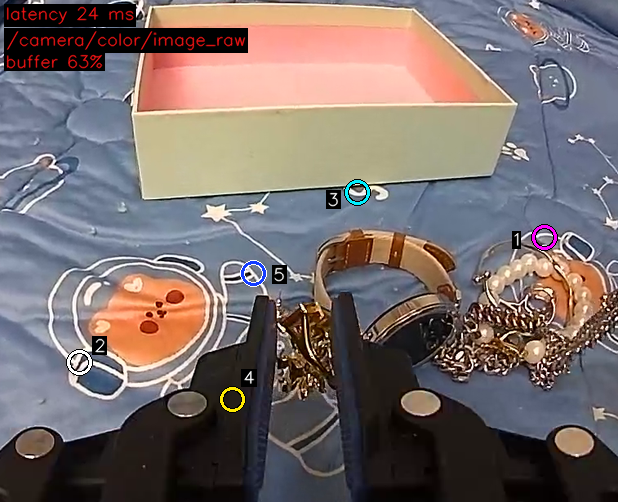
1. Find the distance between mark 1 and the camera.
10.1 inches.
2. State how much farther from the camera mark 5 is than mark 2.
1.8 inches.
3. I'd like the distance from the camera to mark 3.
10.2 inches.
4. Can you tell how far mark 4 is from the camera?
3.5 inches.
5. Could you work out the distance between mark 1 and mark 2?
9.3 inches.
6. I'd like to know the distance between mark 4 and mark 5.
4.8 inches.
